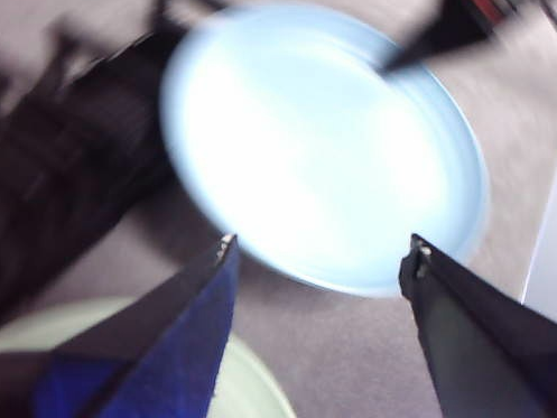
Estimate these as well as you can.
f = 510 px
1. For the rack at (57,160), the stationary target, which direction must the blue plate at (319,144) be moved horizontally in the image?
left
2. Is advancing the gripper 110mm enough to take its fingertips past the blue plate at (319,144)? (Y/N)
N
